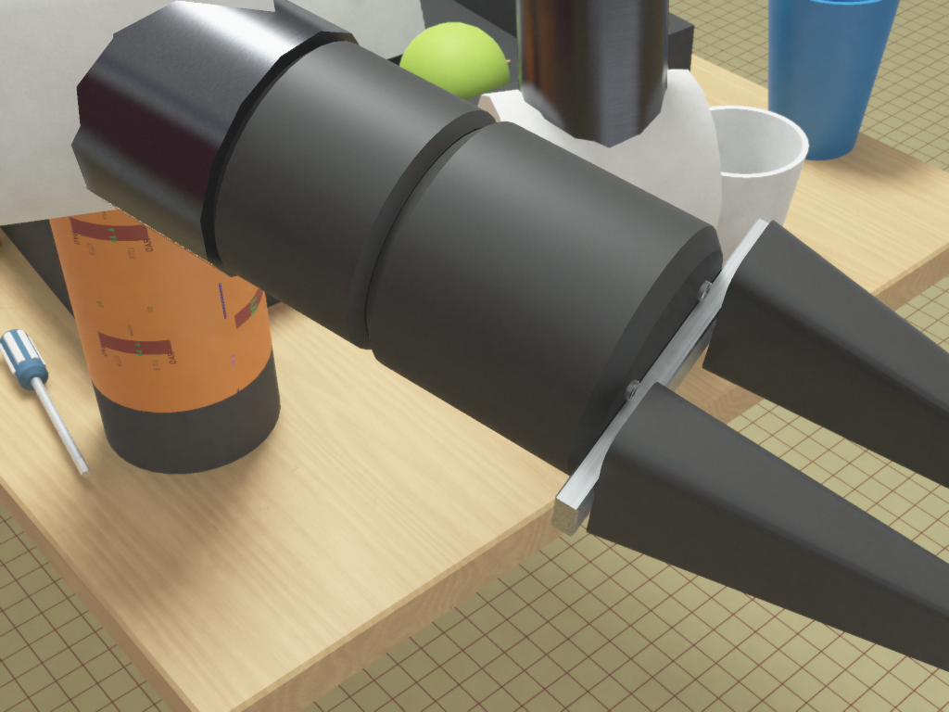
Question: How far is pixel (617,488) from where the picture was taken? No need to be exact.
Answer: 12 in

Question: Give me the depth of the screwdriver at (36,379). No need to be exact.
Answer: 28 in

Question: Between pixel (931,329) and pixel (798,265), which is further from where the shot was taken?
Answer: pixel (931,329)

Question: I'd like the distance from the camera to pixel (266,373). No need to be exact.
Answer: 26 in

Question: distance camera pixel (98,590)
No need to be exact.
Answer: 24 in

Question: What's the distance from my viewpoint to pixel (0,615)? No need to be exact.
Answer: 61 in

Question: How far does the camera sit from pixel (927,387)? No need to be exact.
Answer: 12 in

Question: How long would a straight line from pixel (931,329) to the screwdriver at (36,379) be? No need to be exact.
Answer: 58 in

